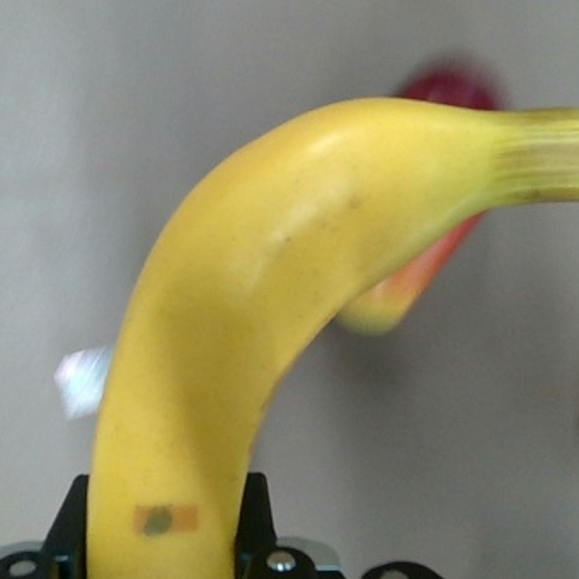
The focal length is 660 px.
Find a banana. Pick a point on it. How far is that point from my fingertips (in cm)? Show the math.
Where the fingertips would meet: pixel (169, 512), depth ≈ 16.4 cm
Banana: pixel (336, 196), depth ≈ 11.1 cm
Forward = object depth - fingertip depth = 11.1 - 16.4 = -5.3 cm
Right of the fingertips ≈ 3.1 cm
Down from the fingertips ≈ -7.3 cm
Straight-line distance = sqrt(forward^2 + right^2 + down^2) = sqrt((-5.3)^2 + 3.1^2 + (-7.3)^2) = 9.5 cm
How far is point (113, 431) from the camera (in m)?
0.116
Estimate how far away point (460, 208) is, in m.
0.117
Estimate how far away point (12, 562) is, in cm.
11.7
